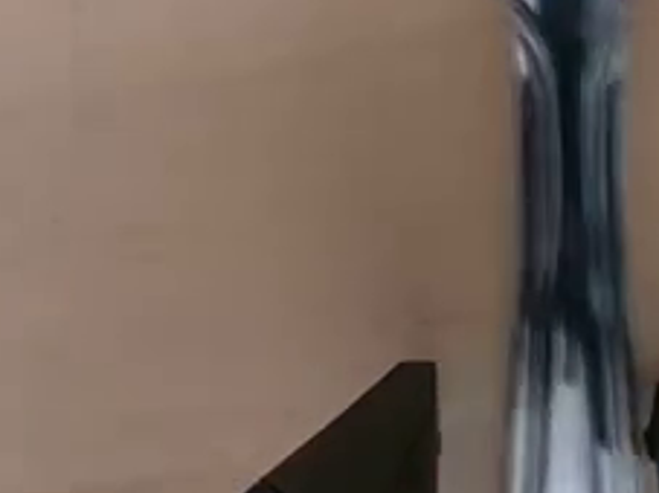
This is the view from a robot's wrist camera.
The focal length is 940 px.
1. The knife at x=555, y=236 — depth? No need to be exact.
It's about 4 inches away.
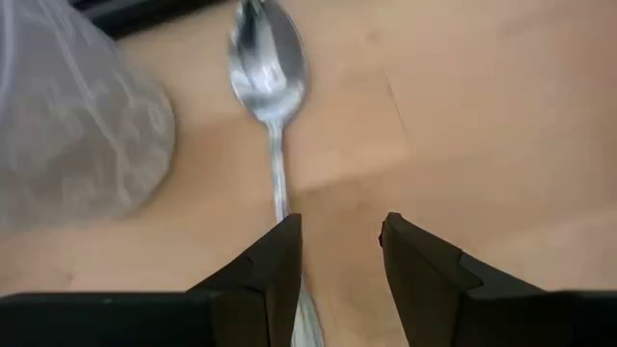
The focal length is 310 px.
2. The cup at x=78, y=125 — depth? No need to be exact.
It's about 4 inches away.
